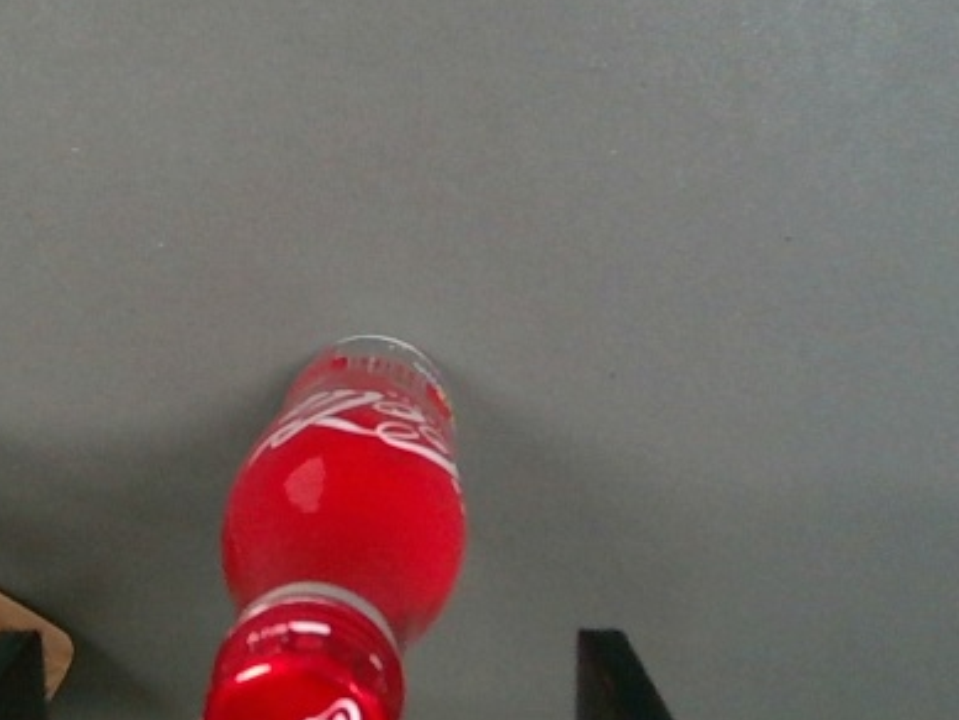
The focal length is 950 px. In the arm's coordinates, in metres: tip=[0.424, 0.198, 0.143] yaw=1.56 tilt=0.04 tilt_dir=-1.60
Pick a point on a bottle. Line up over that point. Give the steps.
Bottle: at (343, 509)
Going straight down, the gripper lands at: (299, 652)
Gap right in the picture ≈ 0.006 m
Gap up in the picture ≈ 0.015 m
Picture right, in the arm's axes = (cos(yaw), sin(yaw)) = (cos(1.56), sin(1.56)) = (0.011, 1.000)
Picture up, in the arm's axes = (-sin(yaw), cos(yaw)) = (-1.000, 0.011)
Move = gap right · picture right + gap up · picture up = 0.006 · (0.011, 1.000) + 0.015 · (-1.000, 0.011) = (-0.015, 0.006) m
New position = tip + move = (0.424, 0.198) + (-0.015, 0.006) = (0.409, 0.204) m
Length of the move = √((-0.015)² + 0.006²) = 0.016 m
Lined up already (within 0.02 m)? 0.016 < 0.02, so yes
